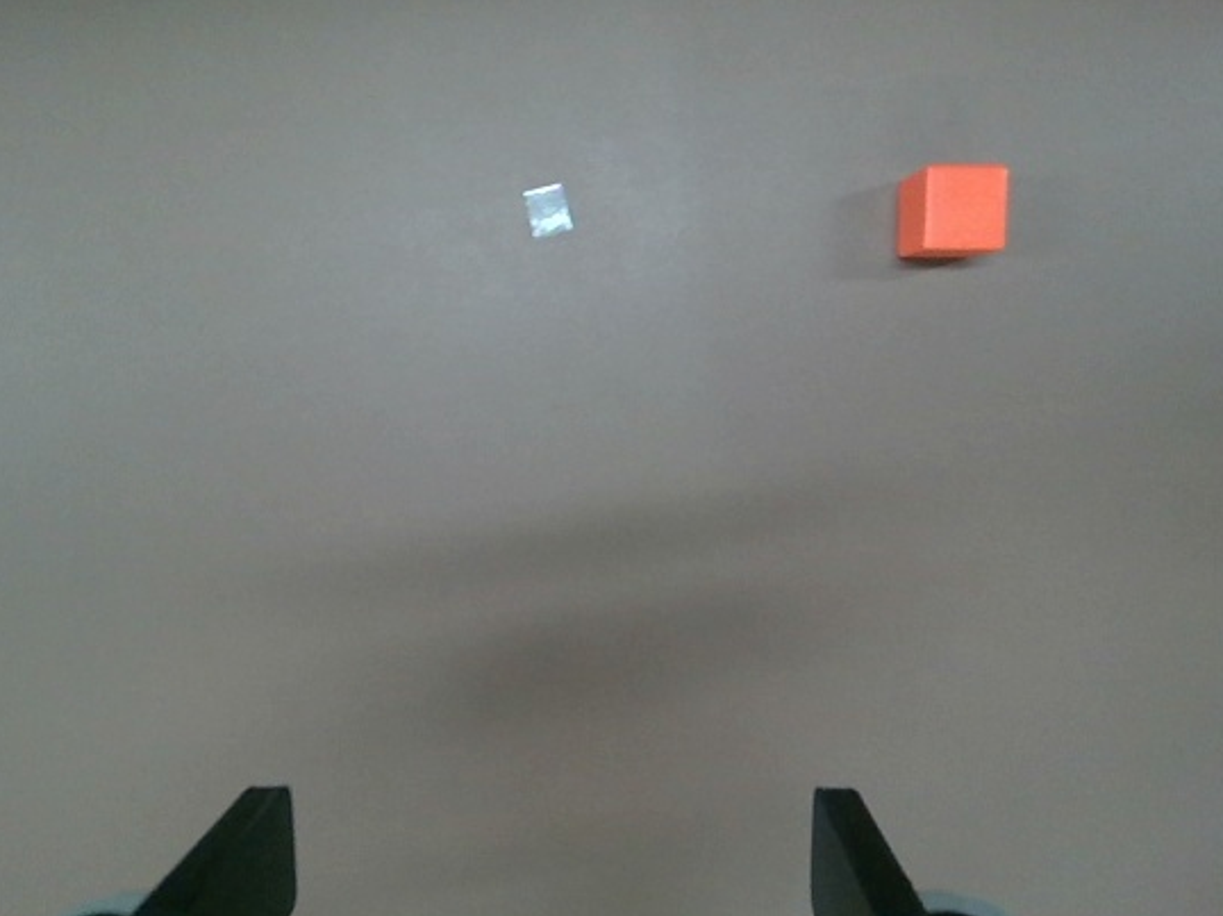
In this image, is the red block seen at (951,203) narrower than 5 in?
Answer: yes
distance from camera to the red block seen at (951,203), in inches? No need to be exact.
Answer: approx. 20 in
